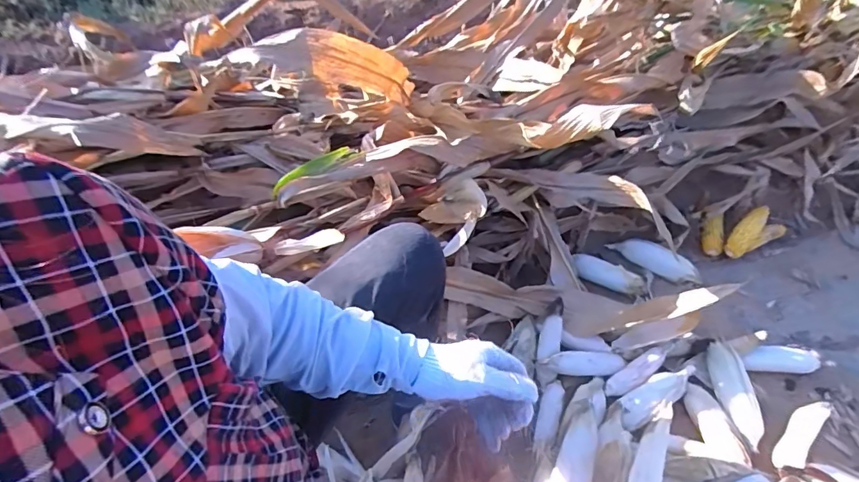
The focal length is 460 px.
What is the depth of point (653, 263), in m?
1.219
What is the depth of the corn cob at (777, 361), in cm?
102.5
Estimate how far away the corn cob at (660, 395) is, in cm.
96.4
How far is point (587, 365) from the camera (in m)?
0.990
